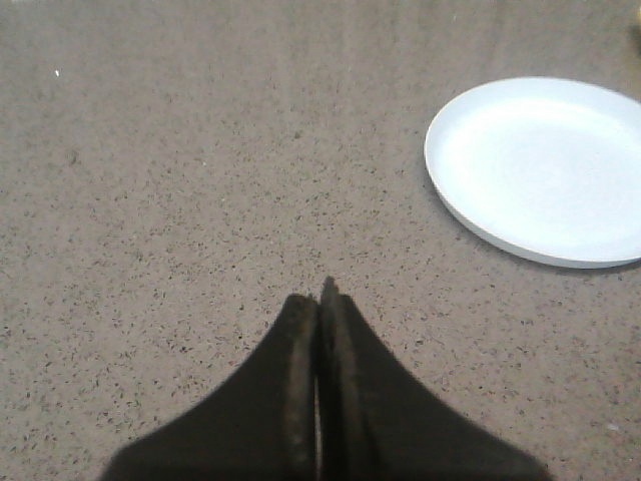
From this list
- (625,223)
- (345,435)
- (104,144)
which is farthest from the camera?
(104,144)

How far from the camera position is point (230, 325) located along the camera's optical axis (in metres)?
0.295

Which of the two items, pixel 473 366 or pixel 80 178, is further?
pixel 80 178

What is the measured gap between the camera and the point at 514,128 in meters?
0.395

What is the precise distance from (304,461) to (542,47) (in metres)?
0.511

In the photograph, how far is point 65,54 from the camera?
0.526m

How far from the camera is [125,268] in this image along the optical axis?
32.8 centimetres

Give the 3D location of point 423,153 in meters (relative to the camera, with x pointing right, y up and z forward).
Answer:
(0.080, 0.051, 0.387)

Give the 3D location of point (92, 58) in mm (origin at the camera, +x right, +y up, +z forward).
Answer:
(-239, 167, 517)

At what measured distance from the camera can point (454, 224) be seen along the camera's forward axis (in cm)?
33.7

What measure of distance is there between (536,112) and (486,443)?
391 mm

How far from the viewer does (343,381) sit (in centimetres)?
8.3

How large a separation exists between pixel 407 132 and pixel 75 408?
0.301m

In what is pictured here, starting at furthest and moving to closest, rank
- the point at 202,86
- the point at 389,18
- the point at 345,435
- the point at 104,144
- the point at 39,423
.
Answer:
the point at 389,18 → the point at 202,86 → the point at 104,144 → the point at 39,423 → the point at 345,435

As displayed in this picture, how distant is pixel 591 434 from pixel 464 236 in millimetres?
132

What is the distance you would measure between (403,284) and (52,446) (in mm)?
210

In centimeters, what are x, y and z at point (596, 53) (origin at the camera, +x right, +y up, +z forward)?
(25.9, 15.5, 46.7)

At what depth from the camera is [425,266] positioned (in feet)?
1.034

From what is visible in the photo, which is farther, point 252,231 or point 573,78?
point 573,78

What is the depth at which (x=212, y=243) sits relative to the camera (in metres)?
0.339

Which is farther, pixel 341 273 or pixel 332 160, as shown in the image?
pixel 332 160

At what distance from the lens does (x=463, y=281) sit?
1.002 ft

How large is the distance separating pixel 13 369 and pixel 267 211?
7.08 inches
